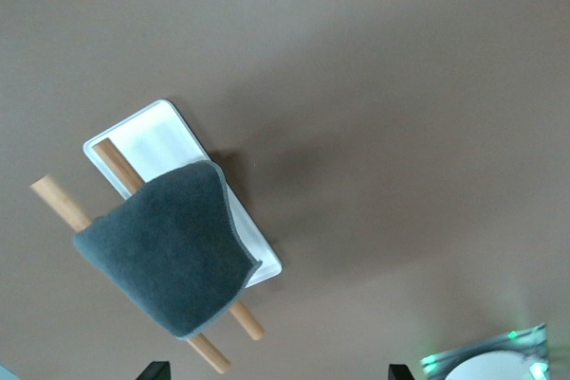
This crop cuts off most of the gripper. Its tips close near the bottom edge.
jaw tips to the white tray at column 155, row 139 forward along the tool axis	226 millimeters
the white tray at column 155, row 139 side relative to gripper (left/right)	left
